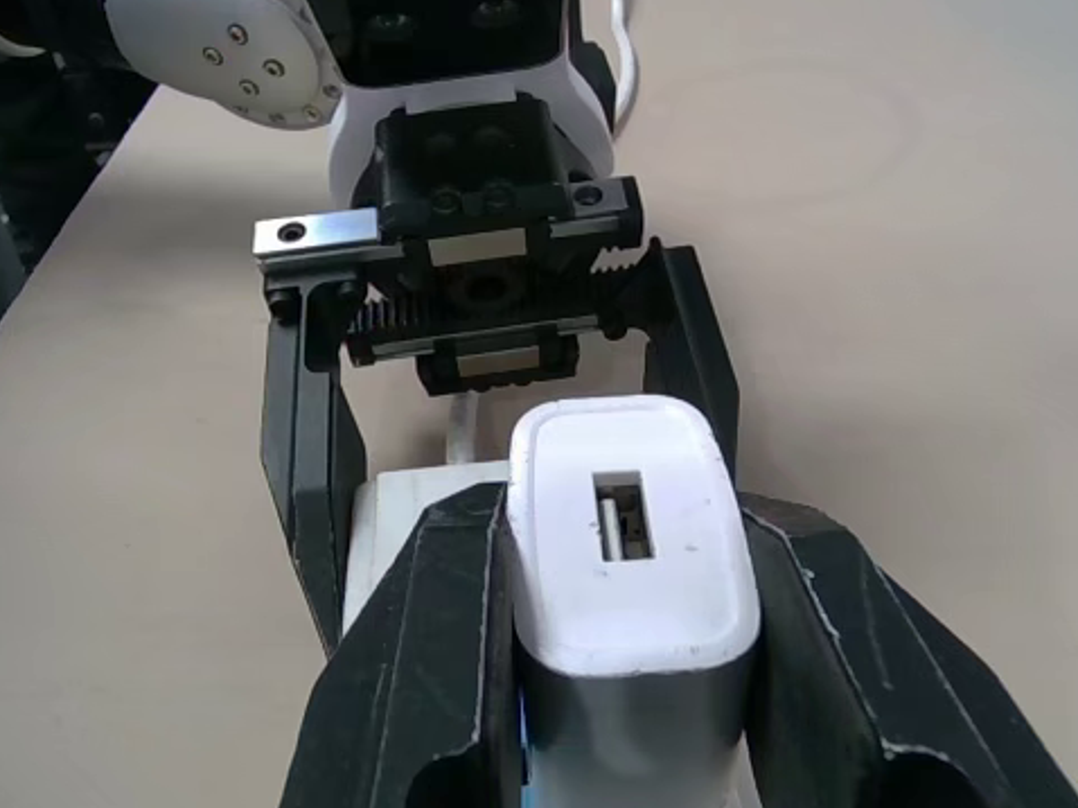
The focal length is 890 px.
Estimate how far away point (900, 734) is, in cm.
6.0
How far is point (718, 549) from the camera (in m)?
0.08
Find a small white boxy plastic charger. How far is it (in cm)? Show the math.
Position in the image: (639, 617)
Endpoints: (525, 656), (756, 637)
Span in pixels = √((756 − 525)² + (656 − 637)²) = 232 px
Actual span ≈ 2.0 cm
Distance from the camera = focal length × actual span ÷ span in pixels = 890 × 2.0 ÷ 232 = 7.7 cm
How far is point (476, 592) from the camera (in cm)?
7.4
